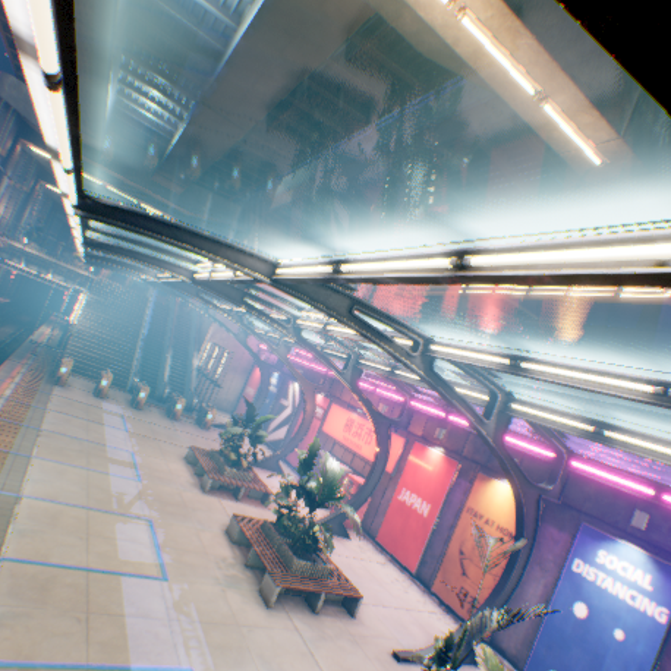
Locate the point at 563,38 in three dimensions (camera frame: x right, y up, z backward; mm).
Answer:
(4144, 5339, -8973)

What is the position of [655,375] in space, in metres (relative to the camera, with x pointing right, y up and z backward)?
(22.27, -2.93, -32.29)

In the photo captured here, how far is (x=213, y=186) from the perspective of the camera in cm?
3528

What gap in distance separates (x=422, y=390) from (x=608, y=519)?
30.0ft

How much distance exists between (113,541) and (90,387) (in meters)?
18.0

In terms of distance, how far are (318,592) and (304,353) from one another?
20.6 m

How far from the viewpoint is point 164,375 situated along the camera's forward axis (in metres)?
32.0

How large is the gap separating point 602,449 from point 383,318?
321 inches

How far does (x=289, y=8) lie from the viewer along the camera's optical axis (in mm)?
12666

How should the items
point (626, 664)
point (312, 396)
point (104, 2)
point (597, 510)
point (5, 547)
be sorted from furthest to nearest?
point (312, 396), point (104, 2), point (597, 510), point (626, 664), point (5, 547)

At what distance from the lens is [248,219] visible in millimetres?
37522

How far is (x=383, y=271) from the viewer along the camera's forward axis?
5252mm

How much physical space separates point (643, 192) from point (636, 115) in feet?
6.31

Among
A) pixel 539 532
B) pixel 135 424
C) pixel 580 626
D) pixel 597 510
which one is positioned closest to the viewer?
pixel 580 626

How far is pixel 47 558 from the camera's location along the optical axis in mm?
9185

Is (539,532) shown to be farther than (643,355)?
No

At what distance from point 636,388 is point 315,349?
1161 cm

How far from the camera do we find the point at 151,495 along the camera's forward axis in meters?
14.5

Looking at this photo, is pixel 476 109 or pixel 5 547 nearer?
pixel 5 547

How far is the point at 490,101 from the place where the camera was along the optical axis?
54.8 ft

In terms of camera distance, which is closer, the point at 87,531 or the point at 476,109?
the point at 87,531

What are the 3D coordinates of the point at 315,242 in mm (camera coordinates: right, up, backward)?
(-1448, 6648, -35085)

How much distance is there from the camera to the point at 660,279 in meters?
2.65
